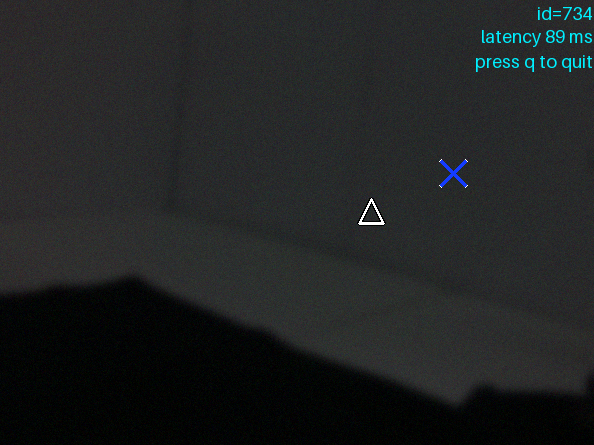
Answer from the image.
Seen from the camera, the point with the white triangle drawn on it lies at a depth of 108 cm.
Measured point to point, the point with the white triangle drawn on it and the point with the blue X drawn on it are 14 cm apart.
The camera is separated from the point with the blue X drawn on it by 100 cm.
